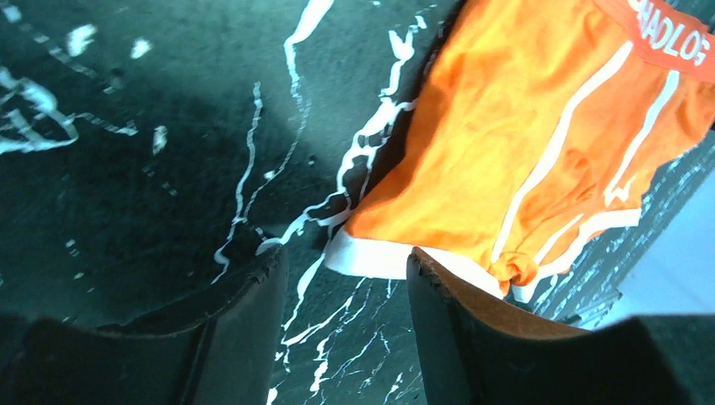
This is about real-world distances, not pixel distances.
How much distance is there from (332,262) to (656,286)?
793 mm

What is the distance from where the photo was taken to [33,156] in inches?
3.43

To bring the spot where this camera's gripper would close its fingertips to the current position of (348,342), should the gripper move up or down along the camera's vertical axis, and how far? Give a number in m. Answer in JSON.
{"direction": "down", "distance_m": 0.067}

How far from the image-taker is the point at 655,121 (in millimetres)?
264

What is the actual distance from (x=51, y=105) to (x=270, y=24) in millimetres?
57

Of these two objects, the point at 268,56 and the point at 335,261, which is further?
the point at 335,261

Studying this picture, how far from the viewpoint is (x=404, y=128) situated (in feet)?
0.494

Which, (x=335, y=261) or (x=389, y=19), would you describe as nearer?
(x=389, y=19)

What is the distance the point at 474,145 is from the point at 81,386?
15.9 cm

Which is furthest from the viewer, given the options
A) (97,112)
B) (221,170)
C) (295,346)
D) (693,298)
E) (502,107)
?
(693,298)

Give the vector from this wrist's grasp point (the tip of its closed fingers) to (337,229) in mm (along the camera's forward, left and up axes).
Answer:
(12, 3, 7)

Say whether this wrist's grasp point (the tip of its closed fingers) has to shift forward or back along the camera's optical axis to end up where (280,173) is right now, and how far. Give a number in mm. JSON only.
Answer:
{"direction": "back", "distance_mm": 20}

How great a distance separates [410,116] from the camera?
14.9 cm

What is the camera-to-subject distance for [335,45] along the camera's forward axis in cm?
11.5

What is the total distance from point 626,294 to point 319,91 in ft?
2.806

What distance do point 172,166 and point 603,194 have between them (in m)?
0.307

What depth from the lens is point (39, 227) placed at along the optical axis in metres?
0.096

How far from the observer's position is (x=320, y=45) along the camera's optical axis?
0.112 m

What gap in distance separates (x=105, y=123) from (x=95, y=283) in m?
0.053

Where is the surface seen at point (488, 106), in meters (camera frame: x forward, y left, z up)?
(0.146, -0.055, 0.040)

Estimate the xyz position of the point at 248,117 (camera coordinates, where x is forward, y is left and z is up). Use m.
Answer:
(0.111, 0.031, 0.027)

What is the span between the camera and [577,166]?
23.3 centimetres

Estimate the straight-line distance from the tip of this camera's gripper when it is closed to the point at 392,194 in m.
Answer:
0.030

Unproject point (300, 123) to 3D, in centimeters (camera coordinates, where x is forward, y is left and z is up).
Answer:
(12.3, 1.7, 2.8)

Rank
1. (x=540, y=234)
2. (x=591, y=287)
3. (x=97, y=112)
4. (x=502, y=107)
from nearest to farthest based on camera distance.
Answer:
(x=97, y=112) → (x=502, y=107) → (x=540, y=234) → (x=591, y=287)

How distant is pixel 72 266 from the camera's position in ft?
0.350
